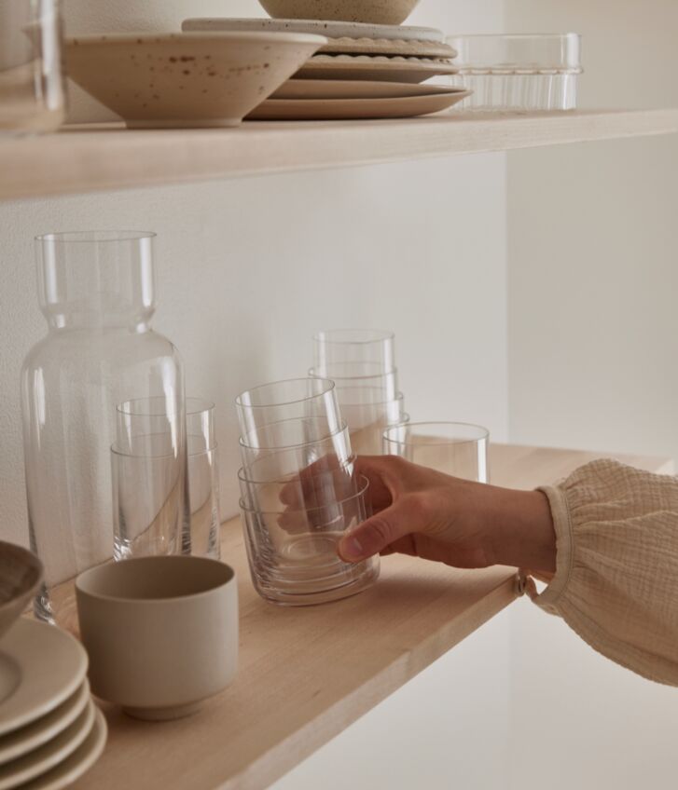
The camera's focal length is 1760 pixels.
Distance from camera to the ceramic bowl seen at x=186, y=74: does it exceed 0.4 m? Yes
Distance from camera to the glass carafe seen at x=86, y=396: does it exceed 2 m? No
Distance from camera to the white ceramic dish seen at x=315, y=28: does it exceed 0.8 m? Yes
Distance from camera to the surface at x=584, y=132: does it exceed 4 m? No
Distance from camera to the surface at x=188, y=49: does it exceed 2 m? No
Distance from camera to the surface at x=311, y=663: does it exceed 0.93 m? Yes
